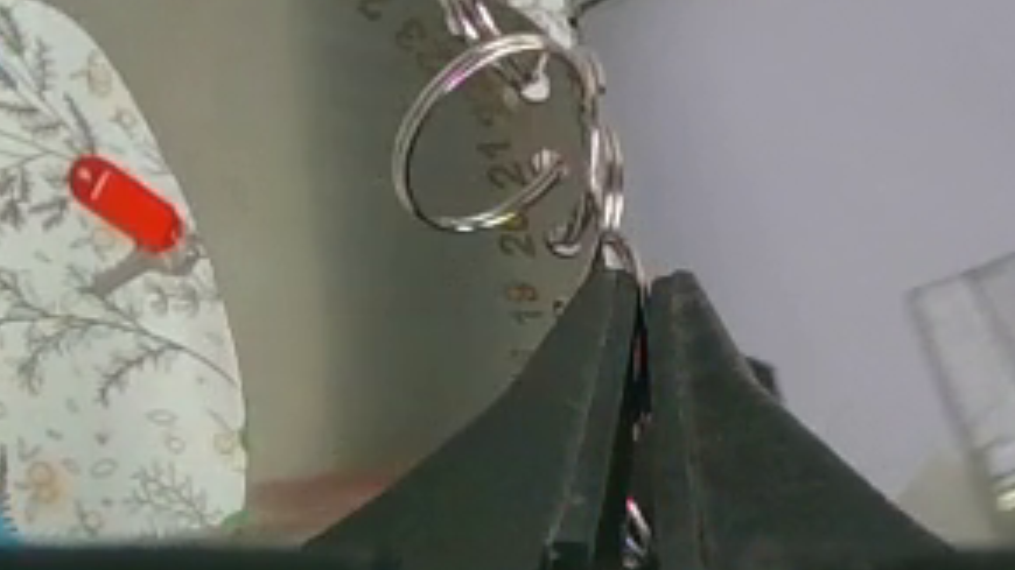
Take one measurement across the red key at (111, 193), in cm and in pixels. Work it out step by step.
Physical span ~ 4.8 cm
Endpoints: (72, 165), (176, 241)
Apparent span = sqrt((176 - 72)**2 + (241 - 165)**2) = 129 px
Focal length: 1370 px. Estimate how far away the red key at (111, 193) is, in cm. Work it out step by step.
Distance from the camera = focal length * physical span / apparent span = 1370 * 4.8 / 129 = 51.0 cm
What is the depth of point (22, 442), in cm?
44.8
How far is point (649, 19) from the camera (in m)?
0.92
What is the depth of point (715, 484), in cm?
9.0
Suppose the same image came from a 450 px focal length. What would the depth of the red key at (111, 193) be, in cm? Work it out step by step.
Distance from the camera = focal length * physical span / apparent span = 450 * 4.8 / 129 = 16.7 cm
